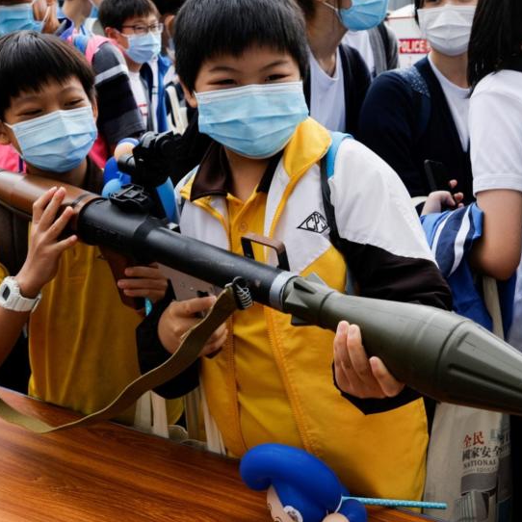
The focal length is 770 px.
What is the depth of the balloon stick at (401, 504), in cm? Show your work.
Edges: (342, 500), (448, 506)
Physical size ≈ 17.4 cm
Apparent size = √((448 − 342)² + (506 − 500)²) = 106 px
Distance from the camera = focal length × physical size / apparent size = 770 × 17.4 / 106 = 126.4 cm
